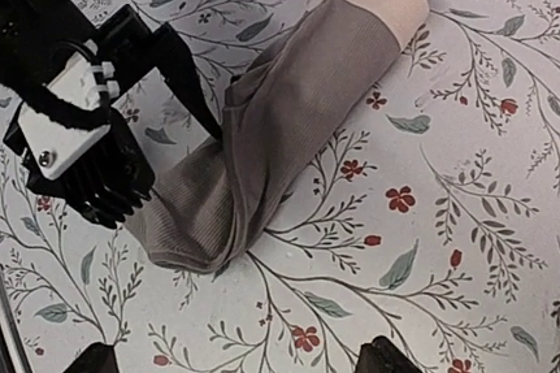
the ribbed cloth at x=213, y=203 side relative to gripper (left/right): Left
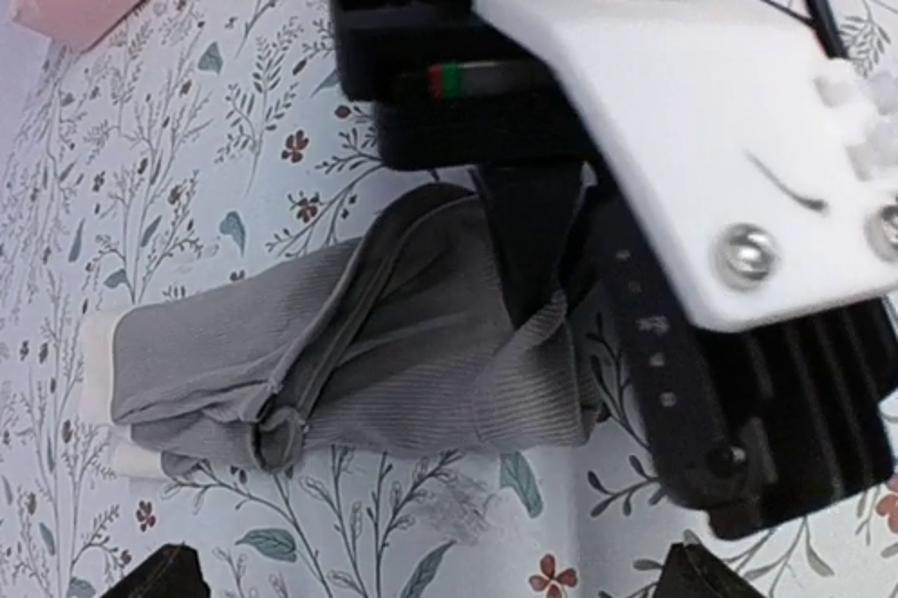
the ribbed cloth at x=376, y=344 side relative to gripper (left/right): Left
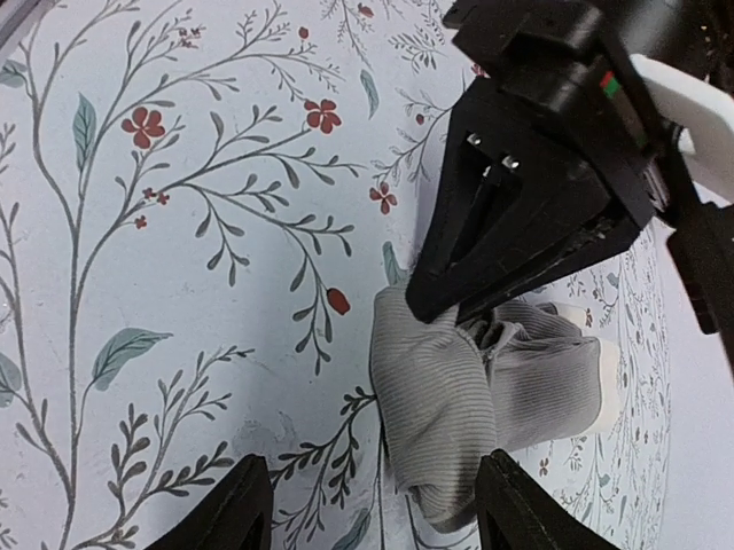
the ribbed cloth at x=427, y=367 side relative to gripper (left/right): Right
